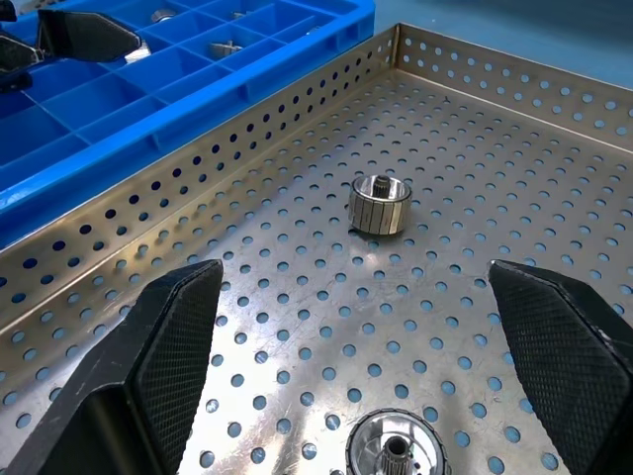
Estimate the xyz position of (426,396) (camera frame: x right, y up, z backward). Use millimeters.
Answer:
(53, -72, -176)

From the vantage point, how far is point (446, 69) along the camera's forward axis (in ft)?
1.089

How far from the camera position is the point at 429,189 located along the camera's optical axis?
0.261 m

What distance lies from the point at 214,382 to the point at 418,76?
0.309 metres

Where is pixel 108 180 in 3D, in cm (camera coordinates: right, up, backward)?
(-11.1, 3.2, -21.2)

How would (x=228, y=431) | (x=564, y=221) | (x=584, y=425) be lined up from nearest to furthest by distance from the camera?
(x=584, y=425)
(x=228, y=431)
(x=564, y=221)

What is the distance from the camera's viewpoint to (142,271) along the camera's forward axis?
226mm

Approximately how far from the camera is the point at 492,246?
0.227m

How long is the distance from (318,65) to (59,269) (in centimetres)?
22.7

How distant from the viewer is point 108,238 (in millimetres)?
222

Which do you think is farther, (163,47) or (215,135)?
(163,47)

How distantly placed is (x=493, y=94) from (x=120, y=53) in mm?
280

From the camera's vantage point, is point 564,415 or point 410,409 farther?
point 410,409

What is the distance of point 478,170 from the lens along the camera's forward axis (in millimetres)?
269

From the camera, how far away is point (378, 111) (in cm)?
32.1

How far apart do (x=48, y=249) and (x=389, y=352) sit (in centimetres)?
18.1

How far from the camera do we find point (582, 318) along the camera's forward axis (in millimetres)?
68
